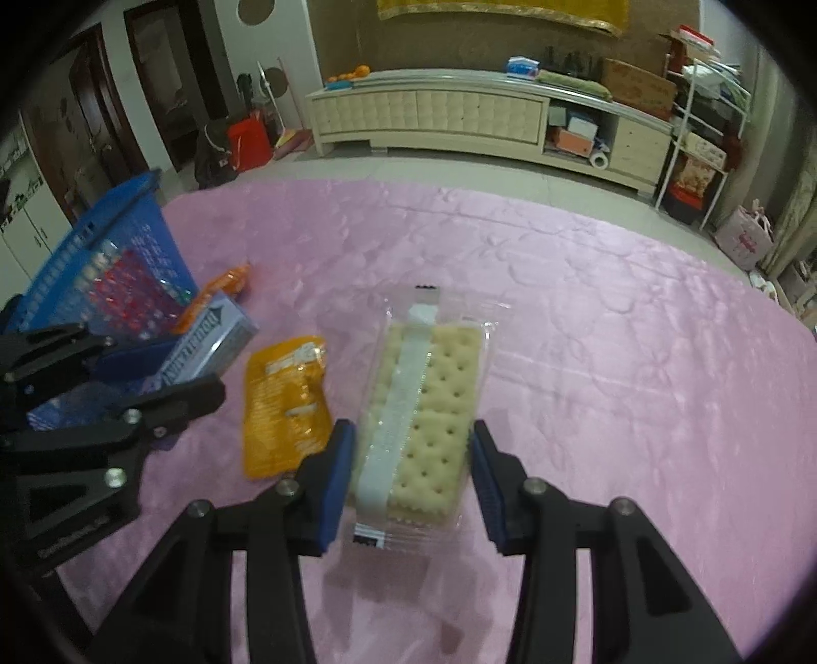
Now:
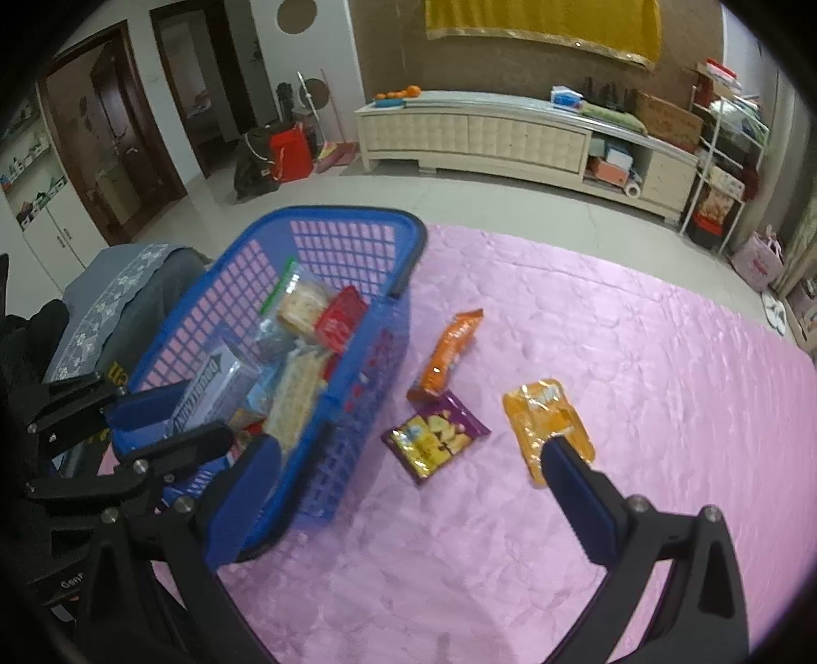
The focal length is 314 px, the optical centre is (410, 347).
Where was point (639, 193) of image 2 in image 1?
[607, 163]
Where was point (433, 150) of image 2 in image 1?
[384, 129]
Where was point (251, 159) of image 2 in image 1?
[209, 150]
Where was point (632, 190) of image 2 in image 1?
[598, 161]
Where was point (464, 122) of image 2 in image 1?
[414, 97]
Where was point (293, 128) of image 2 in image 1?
[250, 118]
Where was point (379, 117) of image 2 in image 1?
[328, 100]
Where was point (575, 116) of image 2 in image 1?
[531, 84]
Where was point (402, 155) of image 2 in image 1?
[353, 136]
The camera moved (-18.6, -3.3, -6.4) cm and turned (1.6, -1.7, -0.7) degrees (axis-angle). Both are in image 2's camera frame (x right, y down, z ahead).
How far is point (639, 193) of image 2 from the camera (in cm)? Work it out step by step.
In image 1: (607, 163)
Lens distortion: too large to triangulate
Depth ≈ 104.1 cm
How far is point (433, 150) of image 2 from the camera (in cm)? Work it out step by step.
In image 1: (384, 129)
Lens distortion: too large to triangulate
Depth ≈ 129.6 cm
